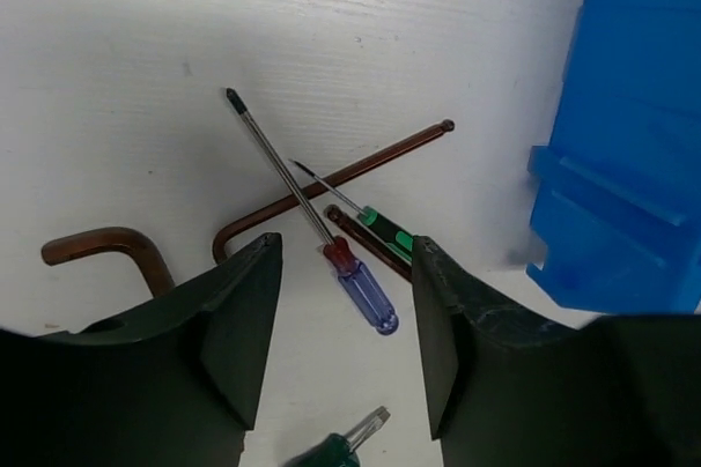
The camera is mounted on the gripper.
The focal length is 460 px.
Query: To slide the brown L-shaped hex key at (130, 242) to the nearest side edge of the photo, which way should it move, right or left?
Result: left
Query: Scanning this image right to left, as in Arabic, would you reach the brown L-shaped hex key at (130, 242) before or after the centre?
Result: after
